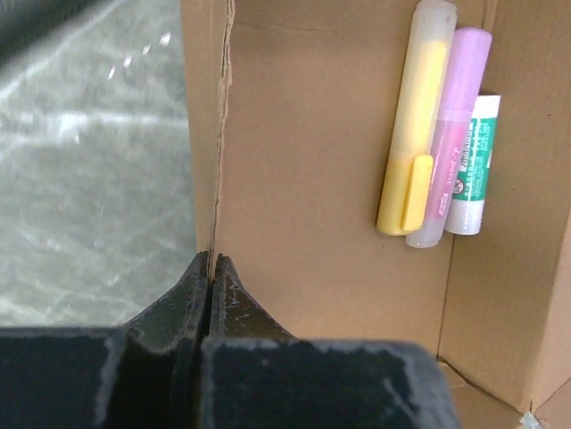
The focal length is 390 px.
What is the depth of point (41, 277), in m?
0.199
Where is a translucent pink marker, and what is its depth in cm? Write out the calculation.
Position in the image: (470, 46)
Edge pixels: (420, 247), (475, 28)
Size in the image = √((475 - 420)² + (247 - 28)²) = 226 px
Actual size ≈ 12.0 cm
Distance from the camera = focal length · actual size / size in the image = 390 · 12.0 / 226 = 20.7 cm
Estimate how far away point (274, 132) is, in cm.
18.8
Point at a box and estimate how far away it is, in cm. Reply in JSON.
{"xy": [496, 297], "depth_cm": 23.7}
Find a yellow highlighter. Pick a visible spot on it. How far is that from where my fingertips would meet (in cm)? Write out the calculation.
Where the fingertips would meet: at (216, 262), depth ≈ 14.9 cm
Yellow highlighter: at (434, 22), depth ≈ 18.8 cm
Forward = object depth - fingertip depth = 18.8 - 14.9 = 3.9 cm
Right of the fingertips ≈ 10.6 cm
Down from the fingertips ≈ -11.3 cm
Distance = √(forward² + right² + down²) = √(3.9² + 10.6² + (-11.3)²) = 16.0 cm
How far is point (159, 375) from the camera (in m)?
0.046
